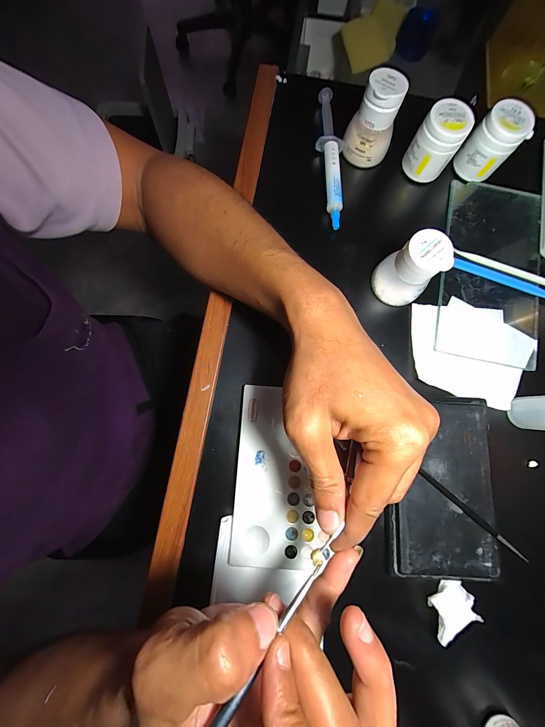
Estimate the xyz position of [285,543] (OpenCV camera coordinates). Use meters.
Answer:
(0.011, 0.152, 0.228)

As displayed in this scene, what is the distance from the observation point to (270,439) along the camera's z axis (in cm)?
24.1

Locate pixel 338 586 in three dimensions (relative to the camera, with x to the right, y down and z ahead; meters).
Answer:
(0.038, 0.126, 0.152)

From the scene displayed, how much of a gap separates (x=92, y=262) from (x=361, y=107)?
44.65 inches

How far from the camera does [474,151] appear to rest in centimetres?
26.8

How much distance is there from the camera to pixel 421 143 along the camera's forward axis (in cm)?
26.6

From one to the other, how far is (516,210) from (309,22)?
78.0cm

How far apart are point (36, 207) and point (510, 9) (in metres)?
0.732

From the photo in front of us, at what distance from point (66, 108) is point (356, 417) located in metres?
0.301

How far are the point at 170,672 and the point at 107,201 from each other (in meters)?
0.304

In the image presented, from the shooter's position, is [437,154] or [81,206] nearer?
[81,206]

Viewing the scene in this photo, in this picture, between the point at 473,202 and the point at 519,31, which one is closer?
the point at 473,202

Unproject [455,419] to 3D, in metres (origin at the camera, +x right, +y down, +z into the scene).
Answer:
(0.167, 0.051, 0.244)

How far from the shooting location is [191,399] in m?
0.254

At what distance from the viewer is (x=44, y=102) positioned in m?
0.189

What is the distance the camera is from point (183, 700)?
9.9cm

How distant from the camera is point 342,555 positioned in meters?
0.159

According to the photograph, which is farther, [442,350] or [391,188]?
[391,188]

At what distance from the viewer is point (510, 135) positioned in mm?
249

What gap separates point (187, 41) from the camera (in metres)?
1.275

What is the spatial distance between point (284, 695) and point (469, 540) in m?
0.205

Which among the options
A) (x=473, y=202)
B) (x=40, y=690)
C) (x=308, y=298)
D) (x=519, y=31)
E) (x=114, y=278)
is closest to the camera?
(x=308, y=298)

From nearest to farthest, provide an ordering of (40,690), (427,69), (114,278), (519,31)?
1. (40,690)
2. (519,31)
3. (427,69)
4. (114,278)
